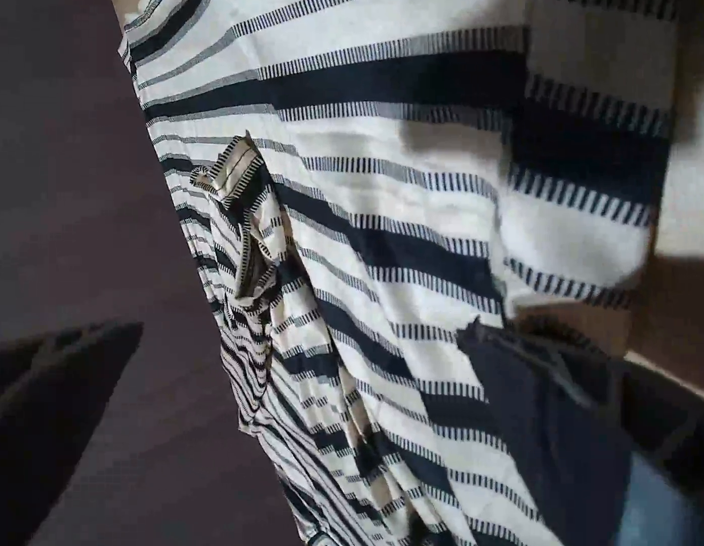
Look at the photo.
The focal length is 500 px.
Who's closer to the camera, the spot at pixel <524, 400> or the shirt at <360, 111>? spot at pixel <524, 400>
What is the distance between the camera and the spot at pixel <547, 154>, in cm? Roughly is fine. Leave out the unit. 9
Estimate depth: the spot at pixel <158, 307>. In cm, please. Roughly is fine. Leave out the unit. 115
